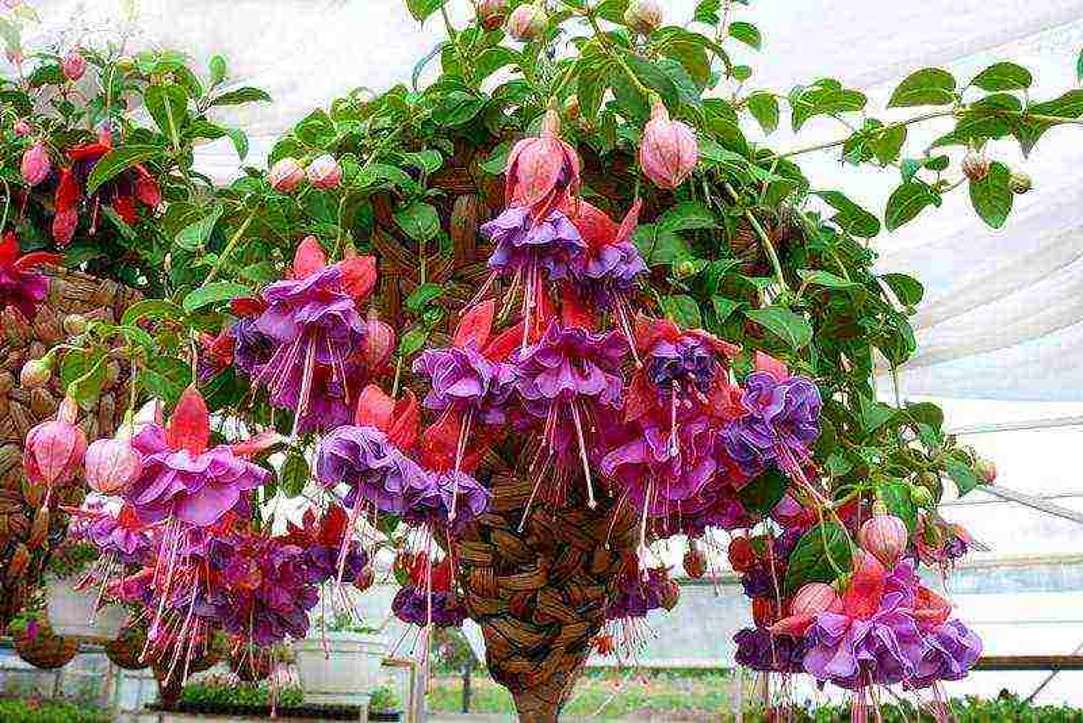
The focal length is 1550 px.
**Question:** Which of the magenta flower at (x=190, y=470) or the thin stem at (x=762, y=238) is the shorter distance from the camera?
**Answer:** the magenta flower

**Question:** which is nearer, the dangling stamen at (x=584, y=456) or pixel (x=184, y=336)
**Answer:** the dangling stamen at (x=584, y=456)

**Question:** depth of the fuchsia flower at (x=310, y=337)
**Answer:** 84.0 cm

